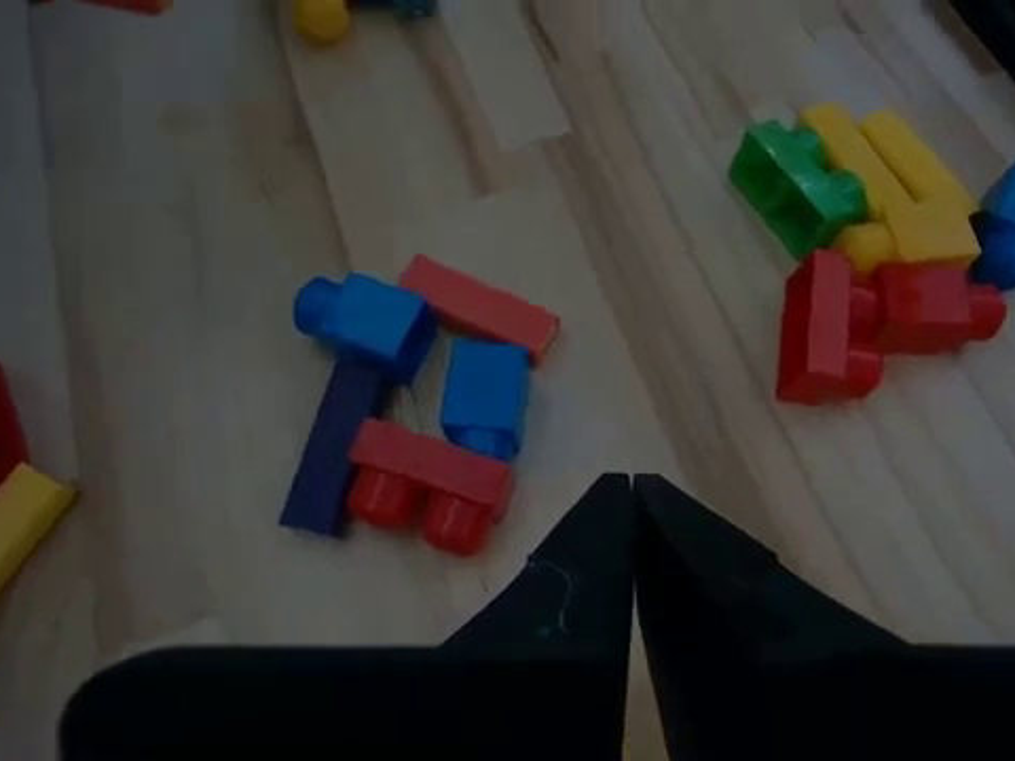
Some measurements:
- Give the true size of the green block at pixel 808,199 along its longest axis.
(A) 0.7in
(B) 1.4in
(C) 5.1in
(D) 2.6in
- D
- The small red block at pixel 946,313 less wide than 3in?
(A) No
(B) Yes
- B
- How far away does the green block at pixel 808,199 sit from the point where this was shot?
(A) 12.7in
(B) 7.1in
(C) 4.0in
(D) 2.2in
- A
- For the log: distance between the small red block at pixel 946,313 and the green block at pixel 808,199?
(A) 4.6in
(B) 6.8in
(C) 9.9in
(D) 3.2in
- D
